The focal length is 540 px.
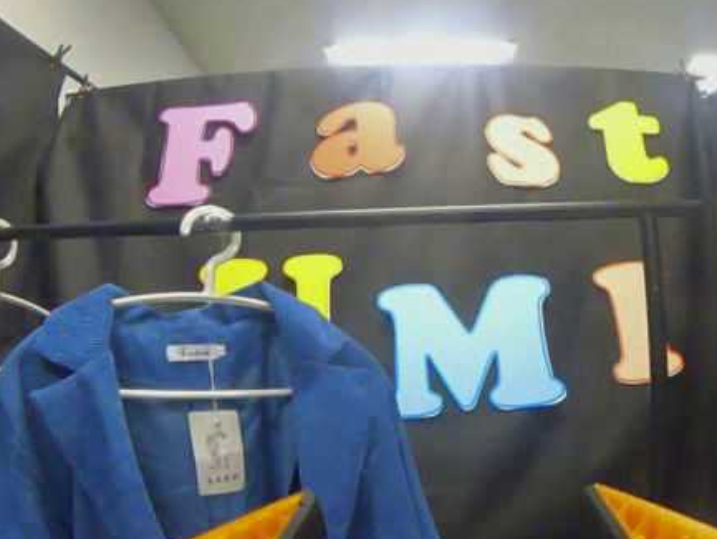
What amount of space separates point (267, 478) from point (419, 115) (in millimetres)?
1021

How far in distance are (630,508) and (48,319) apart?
15.97 inches

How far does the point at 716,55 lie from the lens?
2503mm

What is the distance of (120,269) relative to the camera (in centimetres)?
112.6

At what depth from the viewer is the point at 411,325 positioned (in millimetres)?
1019

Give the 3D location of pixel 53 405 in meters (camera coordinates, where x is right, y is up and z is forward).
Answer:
(-0.234, -0.114, 0.340)

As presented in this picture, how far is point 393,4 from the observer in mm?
2540

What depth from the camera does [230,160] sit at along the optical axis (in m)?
1.218

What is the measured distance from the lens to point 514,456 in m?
0.890

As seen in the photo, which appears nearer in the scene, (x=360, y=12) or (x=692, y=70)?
(x=692, y=70)

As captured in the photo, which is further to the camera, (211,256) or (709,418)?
(211,256)

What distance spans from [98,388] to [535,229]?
3.087 feet

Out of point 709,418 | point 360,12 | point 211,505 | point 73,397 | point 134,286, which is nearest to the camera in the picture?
point 73,397

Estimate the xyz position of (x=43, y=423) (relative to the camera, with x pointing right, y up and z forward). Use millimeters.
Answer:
(-245, -131, 336)

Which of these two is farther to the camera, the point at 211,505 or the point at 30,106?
the point at 30,106

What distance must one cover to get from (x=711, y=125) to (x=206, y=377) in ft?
4.216

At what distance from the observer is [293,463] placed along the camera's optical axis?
458 millimetres

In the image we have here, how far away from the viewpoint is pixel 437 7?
2.538 m

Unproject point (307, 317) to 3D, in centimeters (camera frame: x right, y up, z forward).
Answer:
(-4.7, -4.9, 47.7)

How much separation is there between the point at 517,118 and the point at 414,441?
34.44 inches

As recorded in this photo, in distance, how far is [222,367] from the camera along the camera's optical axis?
1.527ft

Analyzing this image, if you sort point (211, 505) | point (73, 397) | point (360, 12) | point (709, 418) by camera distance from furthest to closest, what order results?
point (360, 12), point (709, 418), point (211, 505), point (73, 397)

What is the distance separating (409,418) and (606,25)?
107.96 inches
